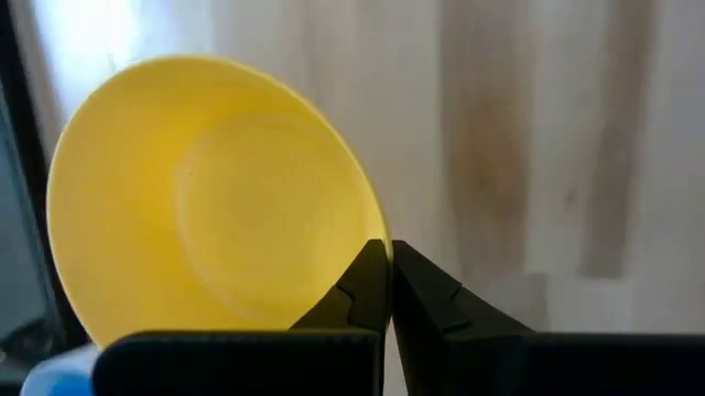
Now determine: the yellow bowl near (x=210, y=198) or the point at (x=470, y=176), which is farther from the camera? Reply in plain English. Answer: Of the yellow bowl near (x=210, y=198) and the point at (x=470, y=176), the one with the larger depth is the point at (x=470, y=176).
How much farther into the scene does the point at (x=22, y=239) lie than the point at (x=606, y=88)? Use centimeters. Reply in plain English. Answer: The point at (x=22, y=239) sits deeper in the scene than the point at (x=606, y=88), by 15.8cm.
Between the point at (x=160, y=237) and the point at (x=326, y=77), what's closest to the camera? Reply in plain English. Answer: Measured from the camera, the closer of the point at (x=160, y=237) and the point at (x=326, y=77) is the point at (x=160, y=237).
How far apart, point to point, are the point at (x=160, y=237) and the point at (x=326, y=77)? Use centimeters. Reply in plain English. Answer: Taking depth into account, the point at (x=160, y=237) and the point at (x=326, y=77) are 12.3cm apart.
